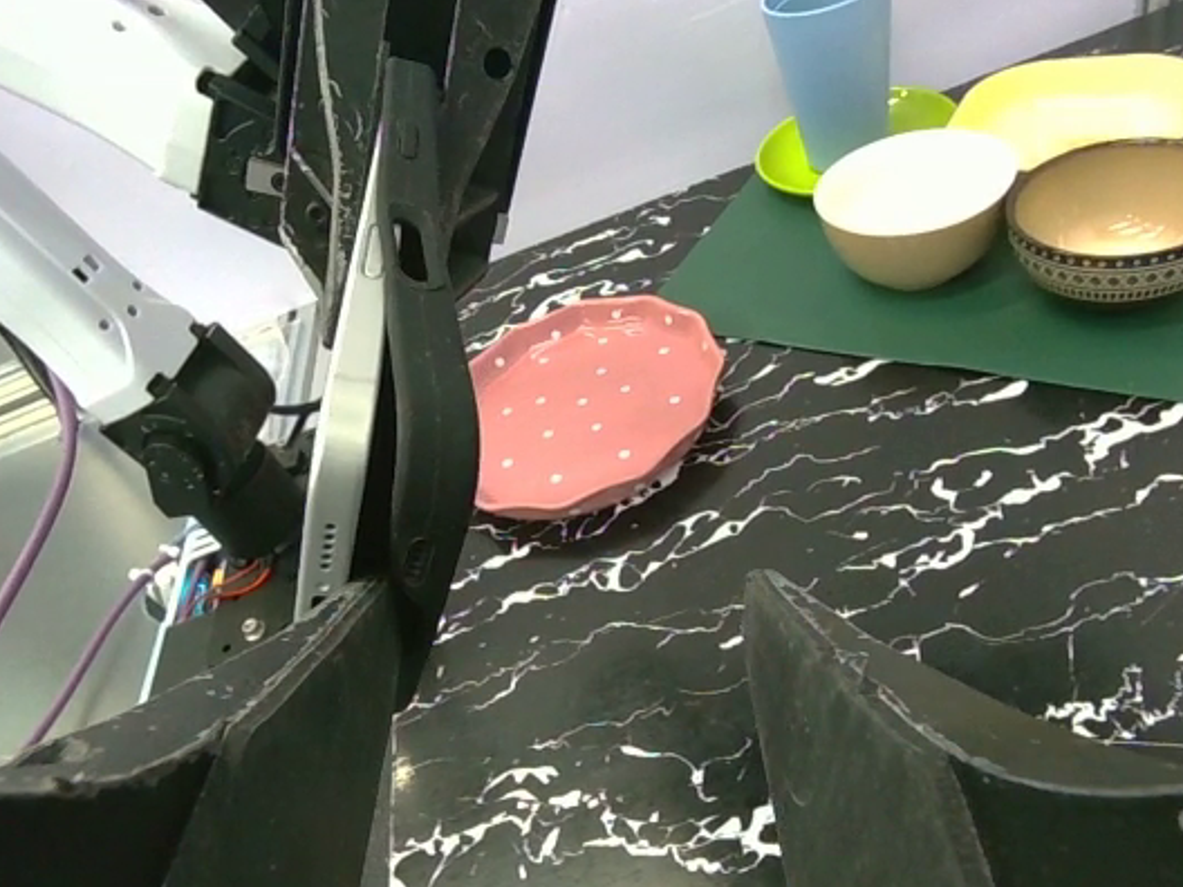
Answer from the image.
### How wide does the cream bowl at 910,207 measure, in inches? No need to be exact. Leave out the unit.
4

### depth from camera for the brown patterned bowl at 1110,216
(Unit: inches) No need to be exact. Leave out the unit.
19

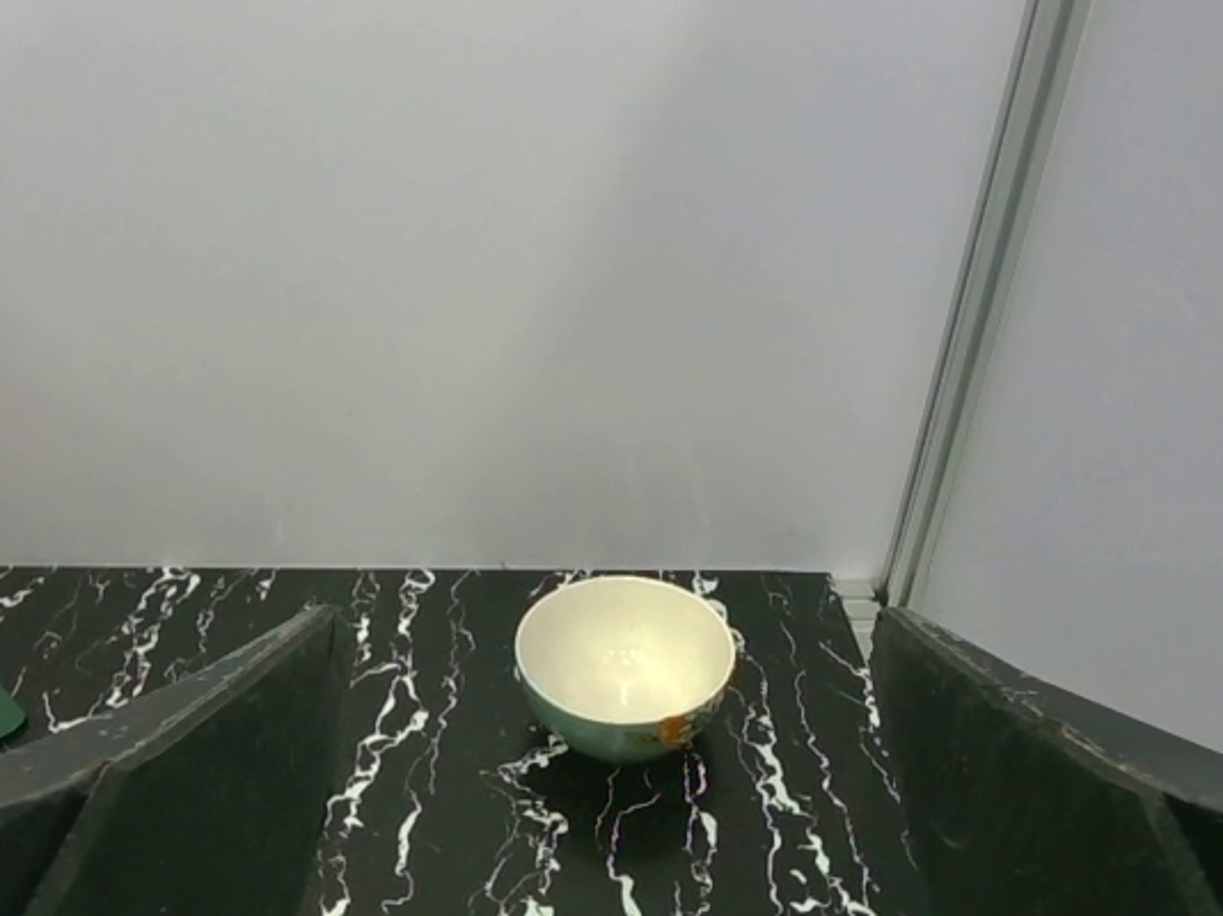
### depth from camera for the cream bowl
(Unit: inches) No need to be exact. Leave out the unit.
27

